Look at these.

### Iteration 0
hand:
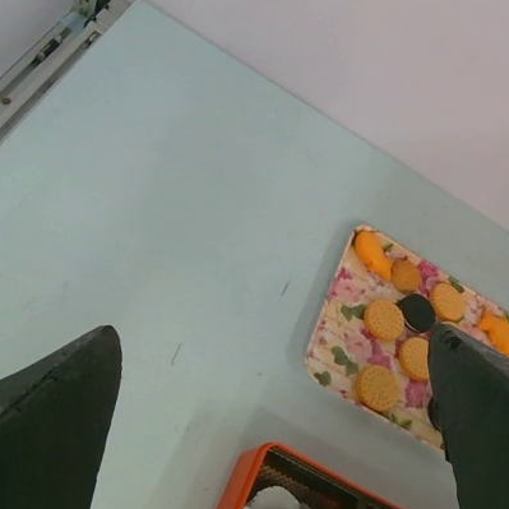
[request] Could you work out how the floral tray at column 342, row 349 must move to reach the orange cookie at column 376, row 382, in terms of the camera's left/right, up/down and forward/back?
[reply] Right 3.5 cm, then down 3.2 cm, then back 1.1 cm.

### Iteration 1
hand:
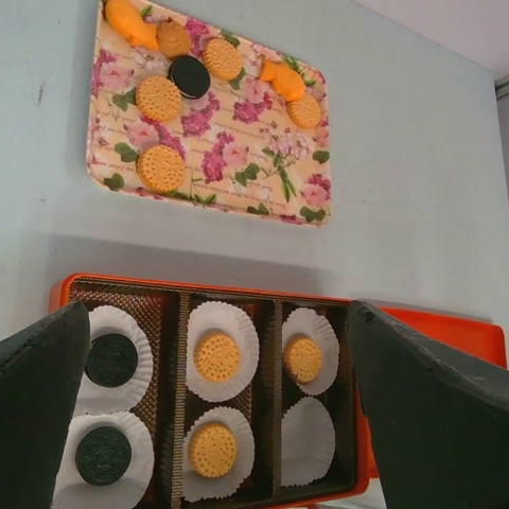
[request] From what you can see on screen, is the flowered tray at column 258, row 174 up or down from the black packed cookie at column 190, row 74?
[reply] Down.
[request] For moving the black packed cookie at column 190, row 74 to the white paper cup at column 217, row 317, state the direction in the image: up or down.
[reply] Down.
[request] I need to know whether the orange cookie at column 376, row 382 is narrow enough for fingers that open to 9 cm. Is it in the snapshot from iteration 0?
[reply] Yes.
